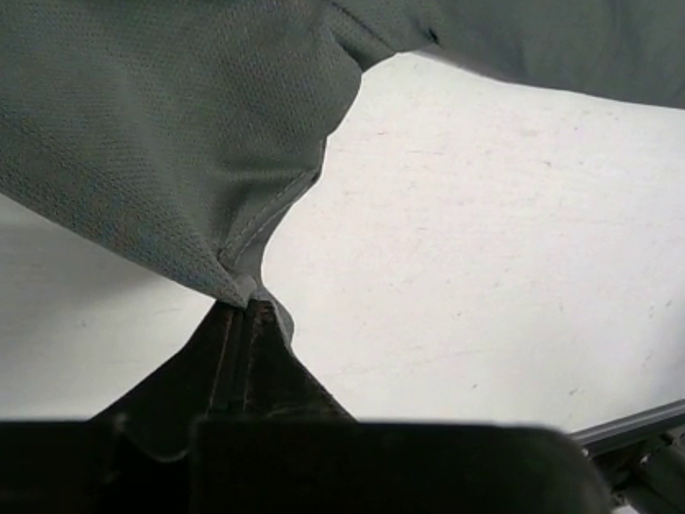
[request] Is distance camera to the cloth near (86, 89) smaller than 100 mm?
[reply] No
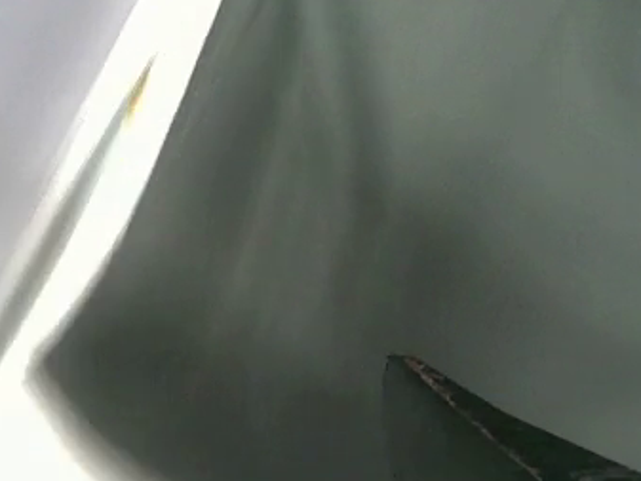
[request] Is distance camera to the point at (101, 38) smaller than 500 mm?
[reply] Yes
